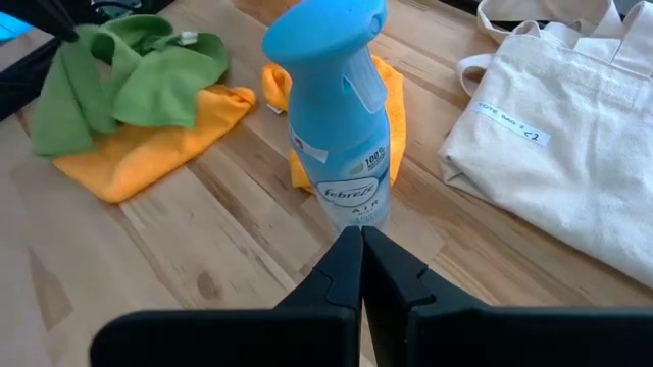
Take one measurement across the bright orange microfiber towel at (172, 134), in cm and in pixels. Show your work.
Physical size ≈ 24.0 cm
Edge pixels: (81, 184), (252, 91)
Size in the image = √((252 - 81)² + (184 - 91)²) = 195 px
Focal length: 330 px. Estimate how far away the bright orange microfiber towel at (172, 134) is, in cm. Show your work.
Distance from the camera = focal length × physical size / size in the image = 330 × 24.0 / 195 = 40.6 cm
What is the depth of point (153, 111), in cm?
38.6
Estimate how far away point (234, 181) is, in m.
0.383
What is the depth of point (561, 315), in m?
0.034
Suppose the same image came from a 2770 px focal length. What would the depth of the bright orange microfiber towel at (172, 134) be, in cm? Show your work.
Distance from the camera = focal length × physical size / size in the image = 2770 × 24.0 / 195 = 340.9 cm
